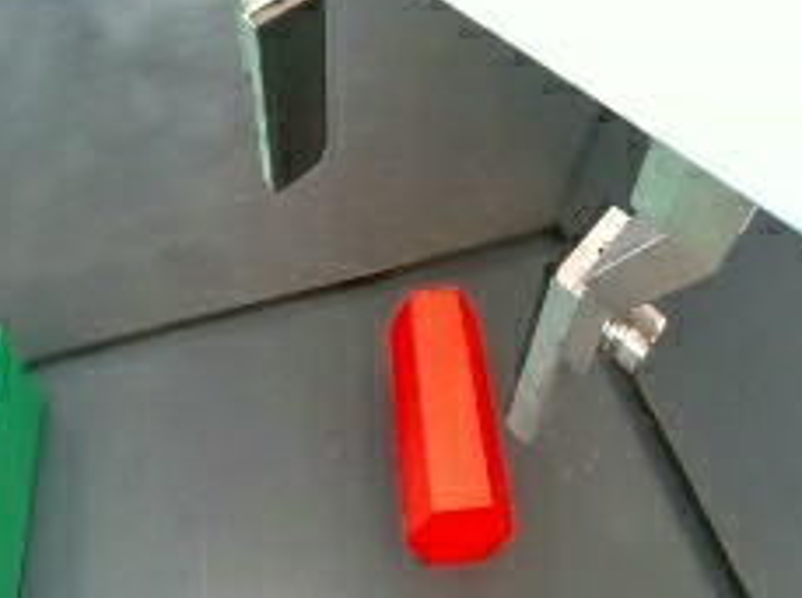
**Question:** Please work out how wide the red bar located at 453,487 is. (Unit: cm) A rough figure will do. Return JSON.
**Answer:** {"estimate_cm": 5}

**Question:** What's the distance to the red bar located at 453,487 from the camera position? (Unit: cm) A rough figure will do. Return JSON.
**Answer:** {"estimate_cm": 24}

